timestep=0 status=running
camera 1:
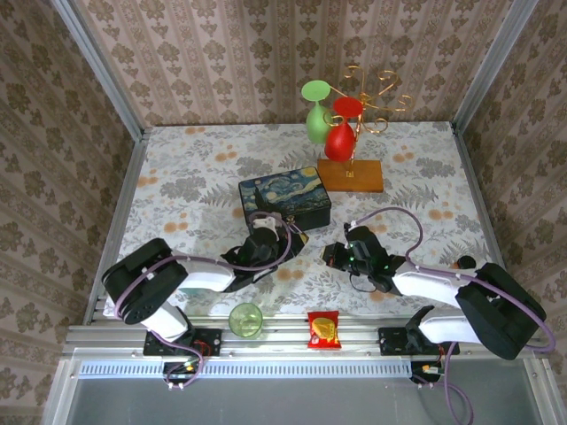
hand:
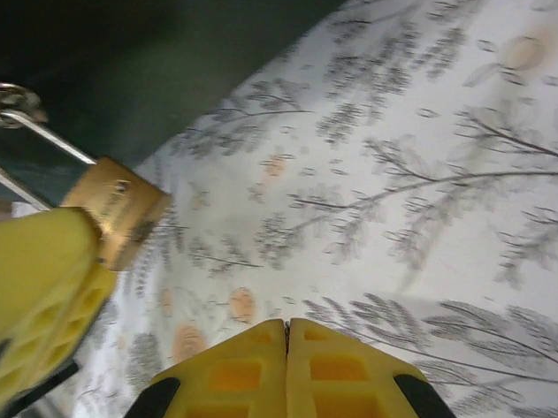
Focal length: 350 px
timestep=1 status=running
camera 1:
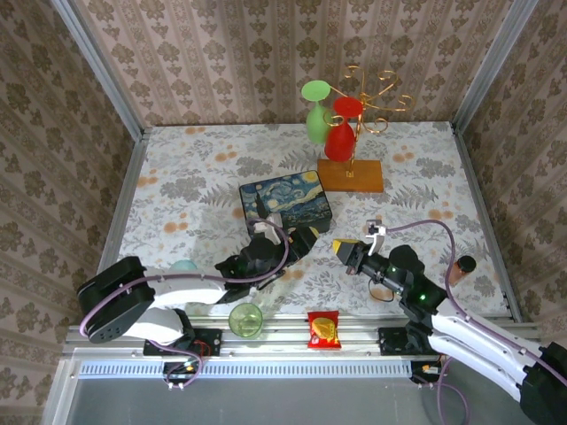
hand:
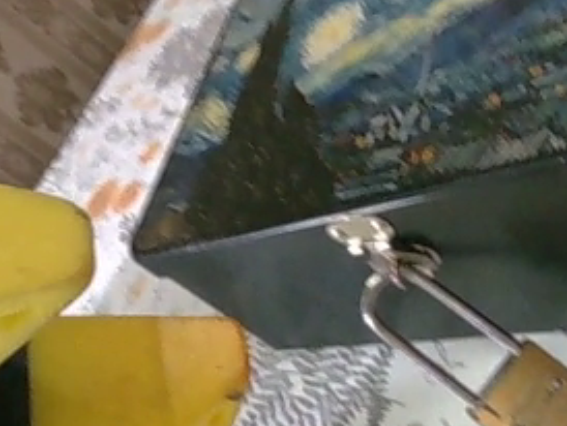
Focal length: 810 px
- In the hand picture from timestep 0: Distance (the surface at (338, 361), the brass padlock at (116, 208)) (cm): 8
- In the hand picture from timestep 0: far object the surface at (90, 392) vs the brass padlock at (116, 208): surface at (90, 392)
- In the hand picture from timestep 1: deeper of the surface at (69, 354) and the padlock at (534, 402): padlock at (534, 402)
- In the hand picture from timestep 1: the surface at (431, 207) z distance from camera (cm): 23
